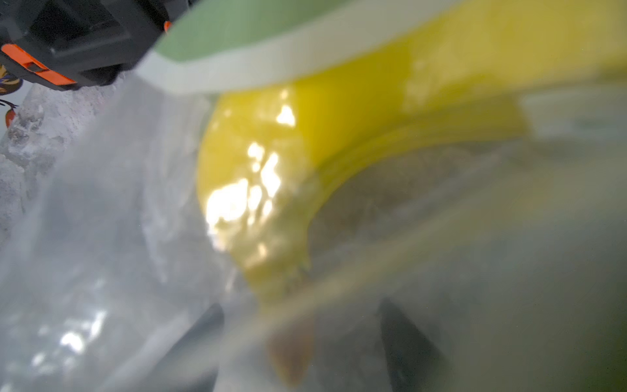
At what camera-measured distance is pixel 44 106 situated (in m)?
0.294

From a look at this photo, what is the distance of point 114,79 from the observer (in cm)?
25.0

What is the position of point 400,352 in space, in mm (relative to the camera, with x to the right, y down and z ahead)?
(34, 53, 78)

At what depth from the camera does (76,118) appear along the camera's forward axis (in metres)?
0.255

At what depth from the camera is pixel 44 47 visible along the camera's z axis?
21.3 centimetres

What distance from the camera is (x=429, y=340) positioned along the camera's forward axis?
9.9 centimetres

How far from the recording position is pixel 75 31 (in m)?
0.220

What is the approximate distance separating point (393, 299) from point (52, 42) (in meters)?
0.358

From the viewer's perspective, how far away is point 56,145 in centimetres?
25.5

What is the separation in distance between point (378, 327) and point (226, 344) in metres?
0.085

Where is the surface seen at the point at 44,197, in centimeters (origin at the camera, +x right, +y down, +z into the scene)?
(-27.4, 0.6, 23.2)

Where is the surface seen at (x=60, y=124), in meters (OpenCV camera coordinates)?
(-0.295, -0.076, 0.265)

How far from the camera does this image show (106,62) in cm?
21.3

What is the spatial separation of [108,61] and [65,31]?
2.24 inches

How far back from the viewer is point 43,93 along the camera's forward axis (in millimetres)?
306
